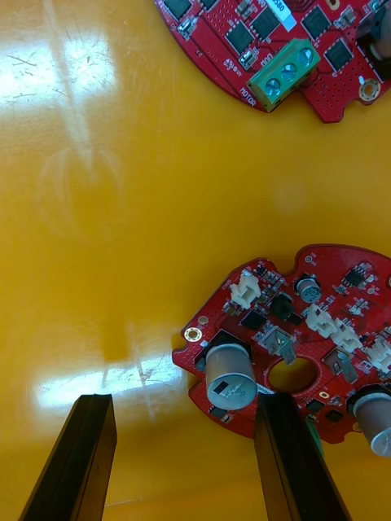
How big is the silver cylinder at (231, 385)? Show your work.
Actual size ~ 2.1 cm
Edges: (228, 343), (233, 409)
Size in pixels = sqrt((233 - 228)**2 + (409 - 343)**2) = 66 px
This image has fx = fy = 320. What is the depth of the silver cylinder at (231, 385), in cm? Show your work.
Depth = focal length * actual size / size in pixels = 320 * 2.1 / 66 = 10.2 cm
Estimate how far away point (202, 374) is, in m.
0.120
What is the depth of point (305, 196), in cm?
10.7
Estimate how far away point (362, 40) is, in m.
0.085
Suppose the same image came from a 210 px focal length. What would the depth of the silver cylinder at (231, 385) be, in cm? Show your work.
Depth = focal length * actual size / size in pixels = 210 * 2.1 / 66 = 6.7 cm
